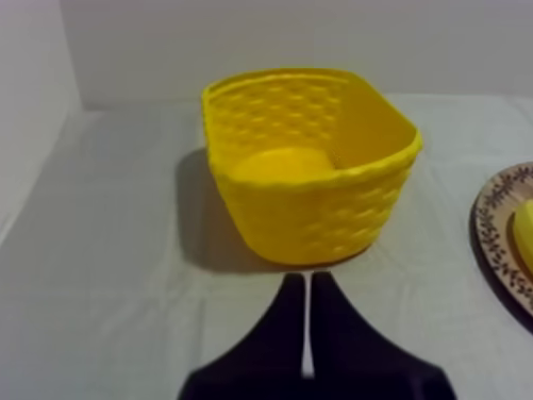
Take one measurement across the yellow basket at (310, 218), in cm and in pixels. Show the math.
True span ≈ 17.4 cm
Edge pixels: (215, 176), (419, 151)
Apparent span = √((419 - 215)² + (176 - 151)²) = 206 px
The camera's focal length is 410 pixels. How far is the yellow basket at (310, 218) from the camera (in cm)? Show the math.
Depth = focal length · true span / apparent span = 410 · 17.4 / 206 = 34.6 cm
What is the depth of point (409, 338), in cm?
32.7
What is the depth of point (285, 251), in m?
0.371
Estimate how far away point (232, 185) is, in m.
0.318
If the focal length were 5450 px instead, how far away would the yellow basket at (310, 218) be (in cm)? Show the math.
Depth = focal length · true span / apparent span = 5450 · 17.4 / 206 = 460.3 cm
